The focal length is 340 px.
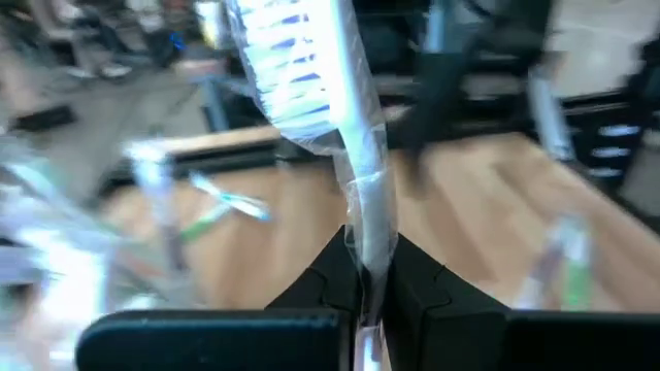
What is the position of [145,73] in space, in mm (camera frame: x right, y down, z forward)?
(-2491, -1536, 4431)

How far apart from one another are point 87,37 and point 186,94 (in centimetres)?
162.7

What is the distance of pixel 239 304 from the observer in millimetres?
346

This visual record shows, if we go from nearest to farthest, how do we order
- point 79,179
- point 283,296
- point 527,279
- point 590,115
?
1. point 283,296
2. point 527,279
3. point 590,115
4. point 79,179

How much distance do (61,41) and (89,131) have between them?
1583mm

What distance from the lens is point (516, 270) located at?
338 millimetres

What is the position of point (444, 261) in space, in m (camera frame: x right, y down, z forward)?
(0.122, 0.079, 0.362)

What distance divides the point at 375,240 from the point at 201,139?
0.662m

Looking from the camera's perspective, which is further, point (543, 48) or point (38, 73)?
point (38, 73)

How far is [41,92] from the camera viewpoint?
12.361 ft

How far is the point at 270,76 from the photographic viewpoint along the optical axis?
0.261ft

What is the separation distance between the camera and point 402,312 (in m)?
0.068

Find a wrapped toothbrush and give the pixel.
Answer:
(328, 98)

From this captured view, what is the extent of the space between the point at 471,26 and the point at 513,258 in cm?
26.8

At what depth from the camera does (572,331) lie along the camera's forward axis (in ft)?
0.113

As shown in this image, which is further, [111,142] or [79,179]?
[111,142]

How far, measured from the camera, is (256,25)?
0.077m

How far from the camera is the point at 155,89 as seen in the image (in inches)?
161.26
